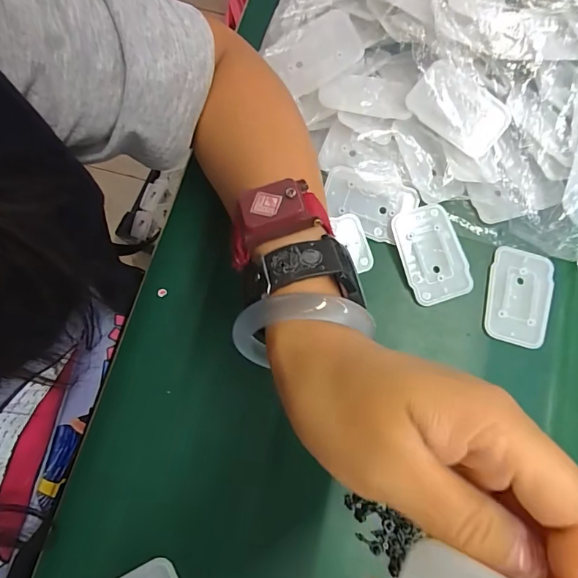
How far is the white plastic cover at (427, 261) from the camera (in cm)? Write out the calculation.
Edges: (417, 208), (448, 300)
Actual span ≈ 7.0 cm
Apparent span = √((448 − 417)² + (300 − 208)²) = 97 px
Focal length ≈ 410 px
Distance = focal length × actual span ÷ apparent span = 410 × 7.0 ÷ 97 = 29.6 cm
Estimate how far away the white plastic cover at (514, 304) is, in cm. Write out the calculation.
Edges: (528, 251), (511, 344)
Actual span ≈ 6.7 cm
Apparent span = √((528 − 511)² + (344 − 251)²) = 95 px
Distance = focal length × actual span ÷ apparent span = 410 × 6.7 ÷ 95 = 28.9 cm
